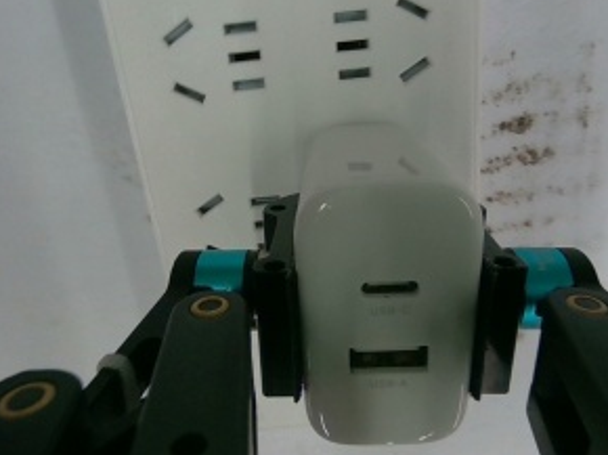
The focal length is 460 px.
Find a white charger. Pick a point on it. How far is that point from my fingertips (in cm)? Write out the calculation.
Where the fingertips would meet: at (358, 231), depth ≈ 11.2 cm
White charger: at (388, 221), depth ≈ 7.2 cm
Forward = object depth − fingertip depth = 7.2 − 11.2 = -4.0 cm
Right of the fingertips ≈ 0.2 cm
Down from the fingertips ≈ -0.4 cm
Distance = √(forward² + right² + down²) = √((-4.0)² + 0.2² + (-0.4)²) = 4.0 cm
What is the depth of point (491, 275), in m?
0.079
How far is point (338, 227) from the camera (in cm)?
7.2
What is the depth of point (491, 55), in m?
0.134
